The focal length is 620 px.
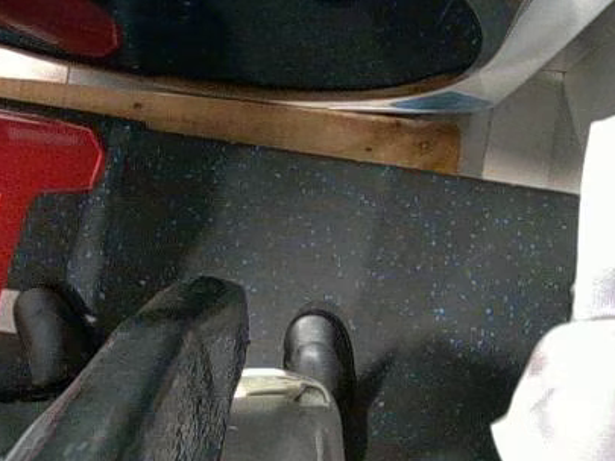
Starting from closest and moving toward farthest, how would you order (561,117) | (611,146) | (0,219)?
(611,146), (0,219), (561,117)

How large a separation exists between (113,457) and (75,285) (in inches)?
25.67

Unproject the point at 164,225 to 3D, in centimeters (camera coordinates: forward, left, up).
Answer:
(65.5, 14.8, 0.6)

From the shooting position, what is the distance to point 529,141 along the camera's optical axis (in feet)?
2.519

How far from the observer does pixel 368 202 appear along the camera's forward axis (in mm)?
629

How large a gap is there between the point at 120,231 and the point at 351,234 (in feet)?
0.798

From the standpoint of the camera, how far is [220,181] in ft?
2.125

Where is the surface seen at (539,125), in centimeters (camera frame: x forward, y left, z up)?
(76.4, -29.5, 13.4)

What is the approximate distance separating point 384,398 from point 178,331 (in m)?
0.587

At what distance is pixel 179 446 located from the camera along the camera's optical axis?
0.069m

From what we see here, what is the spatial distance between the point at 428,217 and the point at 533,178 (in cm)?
22.8

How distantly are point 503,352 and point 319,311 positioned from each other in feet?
0.630

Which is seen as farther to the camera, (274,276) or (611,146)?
(274,276)

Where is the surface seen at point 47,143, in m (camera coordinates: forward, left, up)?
(0.580, 0.237, 0.080)

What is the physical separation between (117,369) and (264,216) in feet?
1.890

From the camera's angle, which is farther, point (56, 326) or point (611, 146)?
point (56, 326)

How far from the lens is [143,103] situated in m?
0.714

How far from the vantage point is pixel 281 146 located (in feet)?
2.294

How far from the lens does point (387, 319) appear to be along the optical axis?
2.063 feet

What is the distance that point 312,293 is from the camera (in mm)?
638

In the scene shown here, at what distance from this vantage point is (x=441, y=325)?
2.039 ft

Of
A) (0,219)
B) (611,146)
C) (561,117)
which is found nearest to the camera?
(611,146)
